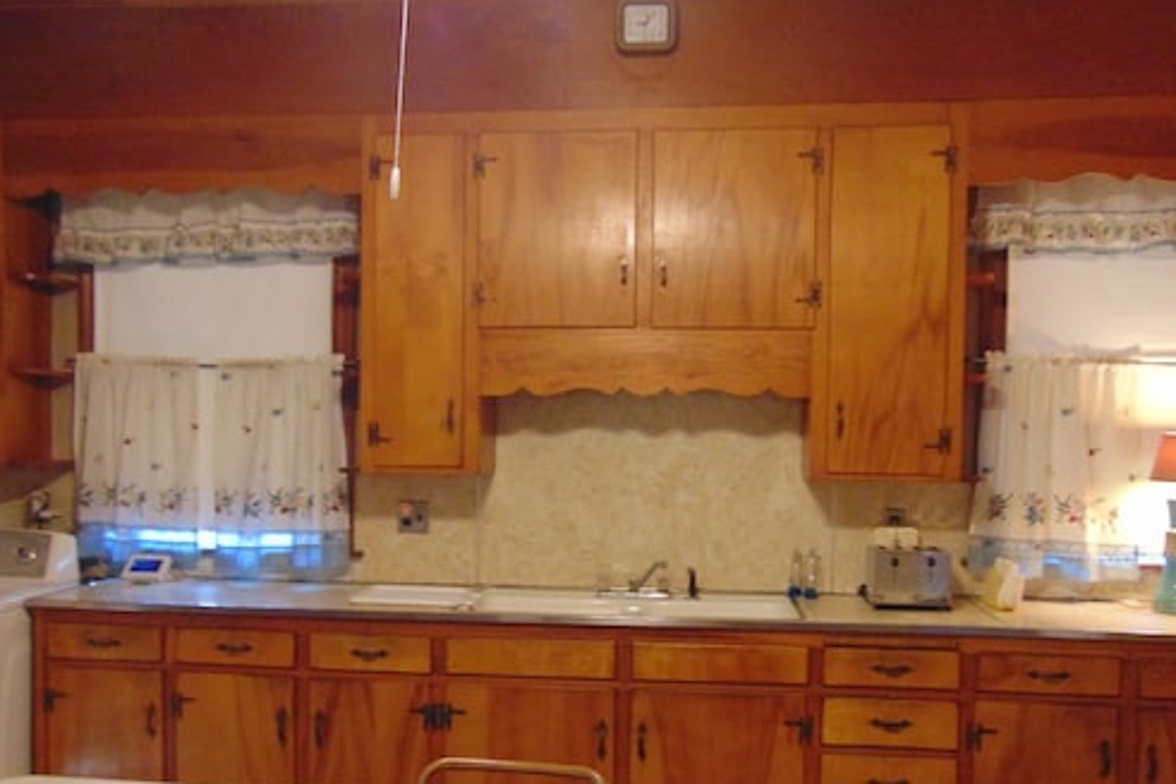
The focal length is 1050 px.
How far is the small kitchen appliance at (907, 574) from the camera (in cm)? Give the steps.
Opposite edges: (863, 583), (954, 583)
Real size ≈ 26.6 cm
Apparent size = 954 - 863 = 91 px
Depth = focal length × real size / apparent size = 1050 × 26.6 / 91 = 306.9 cm
